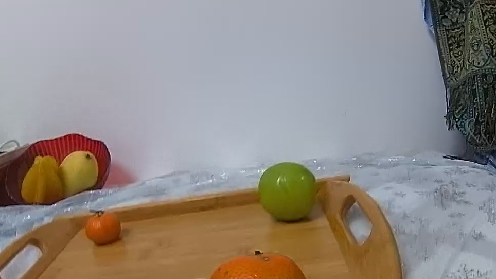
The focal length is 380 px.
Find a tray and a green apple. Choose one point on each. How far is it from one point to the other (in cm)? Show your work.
Tray: pixel (175, 242), depth ≈ 38.2 cm
Green apple: pixel (286, 187), depth ≈ 36.9 cm
Gap across the image ≈ 12.5 cm
Depth gap = 38.2 - 36.9 = 1.3 cm
Distance = √(gap across the image² + depth gap²) = √(12.5² + 1.3²) = 12.6 cm
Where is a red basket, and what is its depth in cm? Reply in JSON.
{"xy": [12, 177], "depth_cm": 63.7}
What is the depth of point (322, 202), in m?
0.41
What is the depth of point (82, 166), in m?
0.62
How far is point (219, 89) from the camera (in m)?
0.76
